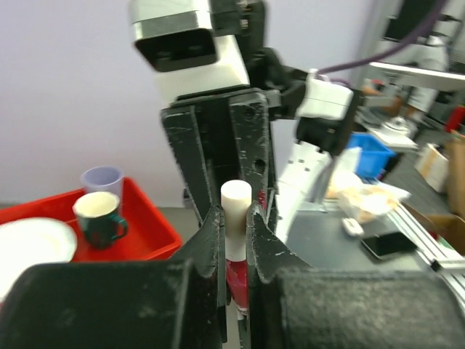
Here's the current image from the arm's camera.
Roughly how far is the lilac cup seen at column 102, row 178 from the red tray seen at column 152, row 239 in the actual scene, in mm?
Approximately 194 mm.
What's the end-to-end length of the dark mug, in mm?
Approximately 122 mm.
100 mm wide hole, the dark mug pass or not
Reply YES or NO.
YES.
